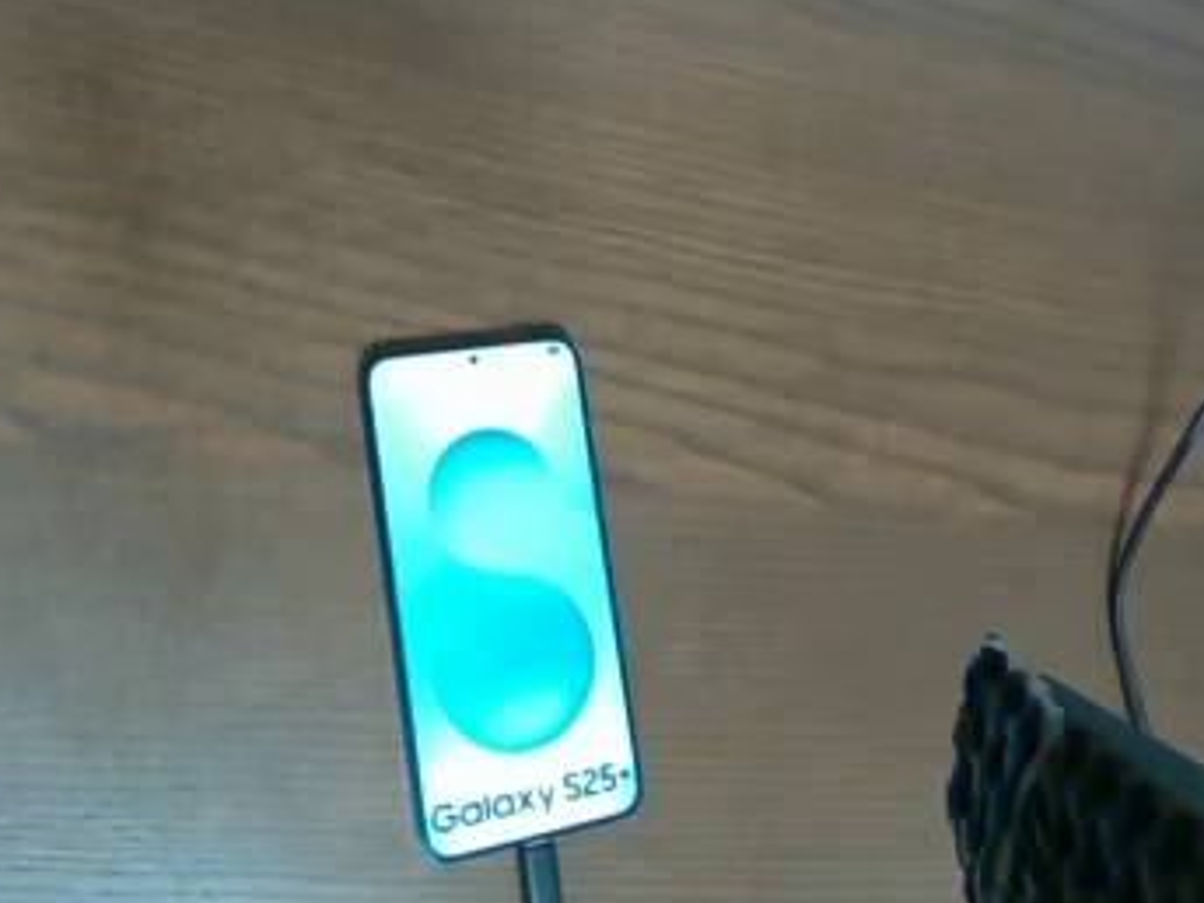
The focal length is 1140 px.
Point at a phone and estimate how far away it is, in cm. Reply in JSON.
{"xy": [474, 397], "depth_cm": 36.9}
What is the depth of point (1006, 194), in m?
0.470
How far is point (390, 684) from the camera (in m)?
0.354
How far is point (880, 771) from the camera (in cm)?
40.6
